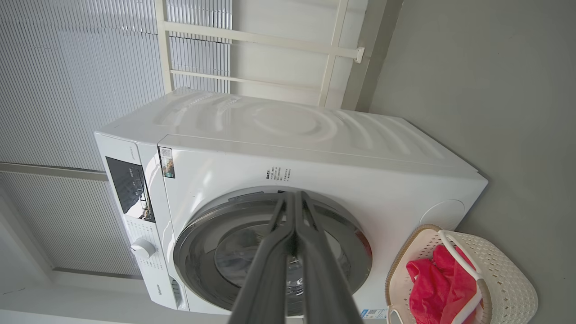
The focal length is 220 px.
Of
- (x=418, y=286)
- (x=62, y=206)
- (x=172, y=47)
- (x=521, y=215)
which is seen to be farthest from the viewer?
(x=62, y=206)

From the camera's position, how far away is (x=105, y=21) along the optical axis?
119.1 centimetres

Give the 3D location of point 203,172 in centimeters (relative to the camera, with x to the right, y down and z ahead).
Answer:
(-16.9, -1.8, 43.4)

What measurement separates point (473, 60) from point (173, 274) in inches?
38.88

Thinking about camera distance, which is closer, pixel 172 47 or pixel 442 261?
pixel 442 261

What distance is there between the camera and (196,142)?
0.436m

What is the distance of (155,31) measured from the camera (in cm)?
121.7

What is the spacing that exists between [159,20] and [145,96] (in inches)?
20.45

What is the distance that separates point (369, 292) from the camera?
623 millimetres

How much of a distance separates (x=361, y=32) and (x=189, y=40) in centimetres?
95.7

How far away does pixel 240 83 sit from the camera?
1334mm

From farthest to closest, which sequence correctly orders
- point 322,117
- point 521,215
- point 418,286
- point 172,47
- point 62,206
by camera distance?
point 62,206
point 172,47
point 322,117
point 418,286
point 521,215

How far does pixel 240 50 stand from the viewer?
1.247 m

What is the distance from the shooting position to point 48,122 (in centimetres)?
145.1

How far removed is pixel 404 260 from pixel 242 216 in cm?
42.1

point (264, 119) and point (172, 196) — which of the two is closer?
point (172, 196)

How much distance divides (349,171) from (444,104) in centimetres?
48.2

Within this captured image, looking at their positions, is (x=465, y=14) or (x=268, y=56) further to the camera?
(x=268, y=56)

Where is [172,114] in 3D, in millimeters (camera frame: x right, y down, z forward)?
(-290, -168, 545)

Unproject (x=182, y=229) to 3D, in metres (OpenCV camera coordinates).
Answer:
(-0.239, 0.108, 0.497)

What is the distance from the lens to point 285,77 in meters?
1.319

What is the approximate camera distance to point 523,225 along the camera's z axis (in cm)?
42.0

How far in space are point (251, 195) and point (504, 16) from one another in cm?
72.6
